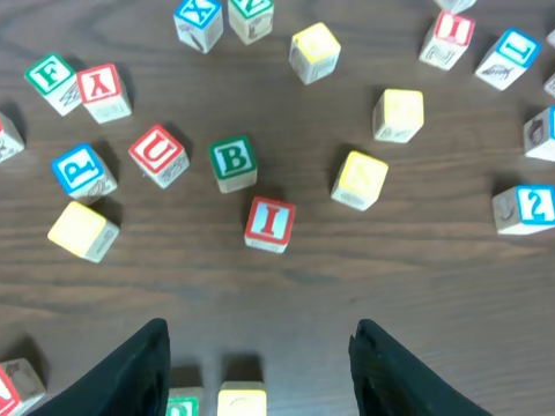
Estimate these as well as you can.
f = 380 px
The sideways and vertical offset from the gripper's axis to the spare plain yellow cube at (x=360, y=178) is 0.073 meters right and 0.027 meters down.
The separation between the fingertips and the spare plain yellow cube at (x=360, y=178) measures 0.197 meters.
